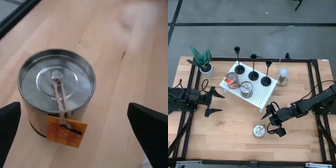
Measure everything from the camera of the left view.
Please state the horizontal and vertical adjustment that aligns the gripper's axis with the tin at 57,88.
15mm left, 5mm up
